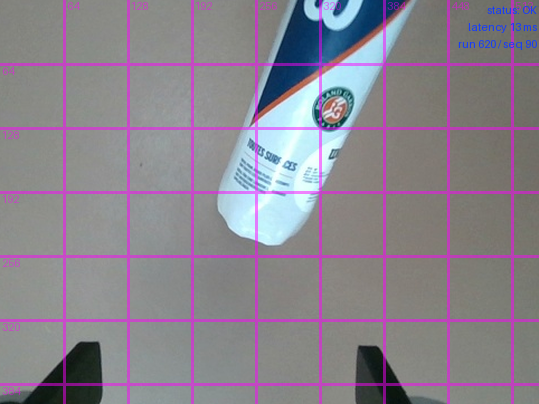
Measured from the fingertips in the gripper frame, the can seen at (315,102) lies 4.7 centimeters to the right, 11.8 centimeters up and 12.1 centimeters forward.
